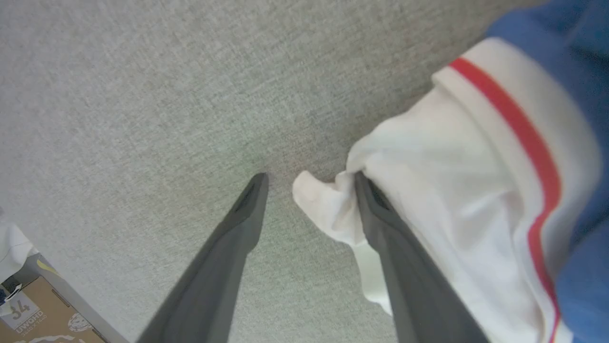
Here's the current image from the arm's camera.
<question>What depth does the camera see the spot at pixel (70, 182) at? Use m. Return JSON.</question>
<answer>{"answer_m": 0.119}</answer>
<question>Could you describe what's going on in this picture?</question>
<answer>Two dark gripper fingers reach over a grey surface, and a bunched-up bit of white fabric sits at one of their tips. The white fabric has a red stripe and lies beside blue material on the right. Part of a brown cardboard-like item with printed drawings shows in the bottom left corner.</answer>
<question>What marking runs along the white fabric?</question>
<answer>A red stripe</answer>
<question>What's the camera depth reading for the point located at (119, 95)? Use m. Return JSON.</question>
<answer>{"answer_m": 0.090}</answer>
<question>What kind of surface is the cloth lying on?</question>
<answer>A grey, fabric-like surface</answer>
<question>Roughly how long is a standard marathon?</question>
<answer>A standard marathon is about 42.2 kilometres, or 26.2 miles, long.</answer>
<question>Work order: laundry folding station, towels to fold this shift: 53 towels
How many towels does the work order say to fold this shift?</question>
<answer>The work order says to fold 53 towels.</answer>
